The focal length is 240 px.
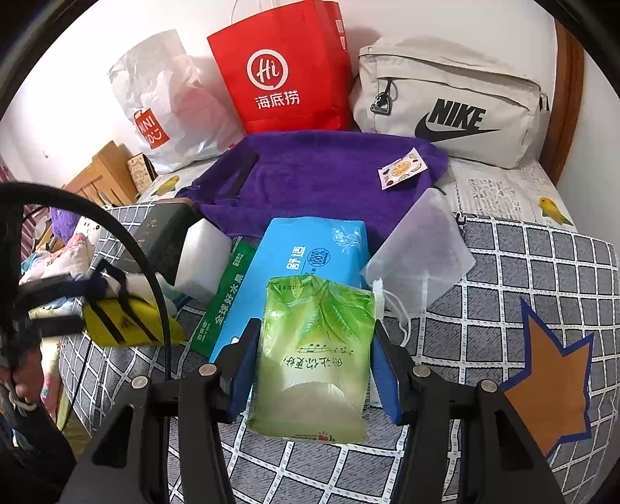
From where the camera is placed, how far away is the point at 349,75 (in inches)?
13.43

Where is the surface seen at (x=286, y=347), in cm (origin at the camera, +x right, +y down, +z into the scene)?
(-1.1, 3.3, 9.0)

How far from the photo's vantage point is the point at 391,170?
0.296 m

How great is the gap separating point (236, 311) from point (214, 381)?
102 mm

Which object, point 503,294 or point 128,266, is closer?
point 503,294

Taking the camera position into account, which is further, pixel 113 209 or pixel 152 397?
pixel 113 209

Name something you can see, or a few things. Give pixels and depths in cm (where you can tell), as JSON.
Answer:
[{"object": "red paper bag", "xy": [283, 66], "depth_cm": 30.0}, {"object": "green tissue pack", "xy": [312, 349], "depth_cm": 8.8}, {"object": "bed cover", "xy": [523, 271]}, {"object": "purple towel", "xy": [310, 174], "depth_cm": 33.6}, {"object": "blue tissue pack", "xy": [306, 263], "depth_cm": 17.4}, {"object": "translucent pouch", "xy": [422, 252], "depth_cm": 19.5}]

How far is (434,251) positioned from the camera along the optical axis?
19.7 cm

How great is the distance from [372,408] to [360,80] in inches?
17.76

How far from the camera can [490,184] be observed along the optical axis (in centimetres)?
27.1

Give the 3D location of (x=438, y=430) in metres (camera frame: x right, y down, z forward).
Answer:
(0.033, 0.044, 0.046)

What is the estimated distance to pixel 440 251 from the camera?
7.76 inches

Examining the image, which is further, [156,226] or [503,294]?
[156,226]

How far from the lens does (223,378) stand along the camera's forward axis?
0.067 m

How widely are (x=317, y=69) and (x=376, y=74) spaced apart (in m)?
0.096

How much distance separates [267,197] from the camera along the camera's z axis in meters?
0.322

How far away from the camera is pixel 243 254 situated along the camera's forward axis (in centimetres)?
25.4

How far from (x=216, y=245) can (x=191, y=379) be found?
0.189 m
